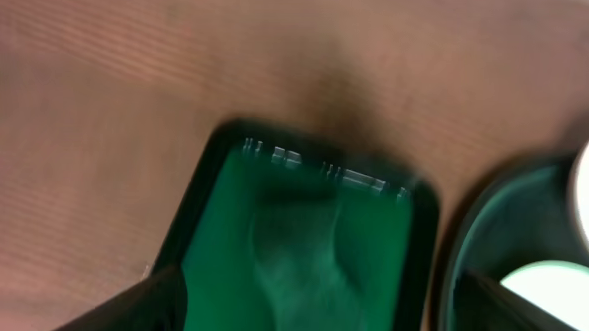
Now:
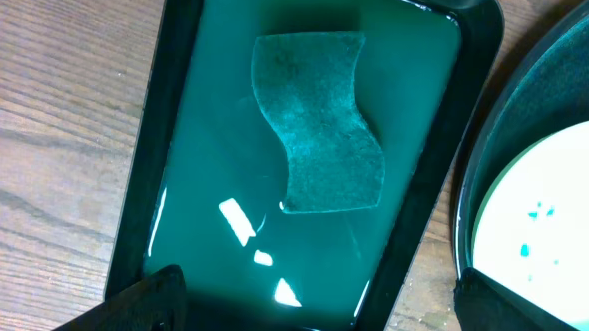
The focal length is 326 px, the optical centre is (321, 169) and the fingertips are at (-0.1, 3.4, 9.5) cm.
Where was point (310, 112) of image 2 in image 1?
[296, 270]
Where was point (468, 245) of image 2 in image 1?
out of view
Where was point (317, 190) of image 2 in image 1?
out of view
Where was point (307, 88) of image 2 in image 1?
[295, 249]
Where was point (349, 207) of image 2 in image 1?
out of view
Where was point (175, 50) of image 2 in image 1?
[188, 220]
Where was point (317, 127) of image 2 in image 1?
[303, 283]
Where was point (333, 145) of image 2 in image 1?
[317, 299]
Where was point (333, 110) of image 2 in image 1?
[316, 267]
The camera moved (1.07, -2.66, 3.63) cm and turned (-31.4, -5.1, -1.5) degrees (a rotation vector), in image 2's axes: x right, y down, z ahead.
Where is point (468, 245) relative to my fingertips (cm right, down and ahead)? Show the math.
Match in image 1: out of view, so can't triangulate
Depth by eye ≈ 25.0 cm
Right of the camera = (x − centre x) × depth / focal length = (468 − 321) × 25.0 / 326 = 11.3 cm
Down from the camera = (y − centre y) × depth / focal length = (245 − 169) × 25.0 / 326 = 5.8 cm
From the fingertips = (right, down, depth) − fingertips = (11.3, 5.8, 25.0) − (-0.1, 3.4, 9.5) = (11.4, 2.4, 15.5) cm
Between the fingers? no
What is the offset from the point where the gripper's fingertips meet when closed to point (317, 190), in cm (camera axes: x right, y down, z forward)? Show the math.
Match in image 1: out of view, so can't triangulate
Depth by eye ≈ 22.1 cm
Right of the camera = (x − centre x) × depth / focal length = (317 − 321) × 22.1 / 326 = -0.3 cm
Down from the camera = (y − centre y) × depth / focal length = (190 − 169) × 22.1 / 326 = 1.4 cm
From the fingertips = (right, down, depth) − fingertips = (-0.3, 1.4, 22.1) − (-0.1, 3.4, 9.5) = (-0.2, -2.0, 12.6) cm
Between the fingers? no
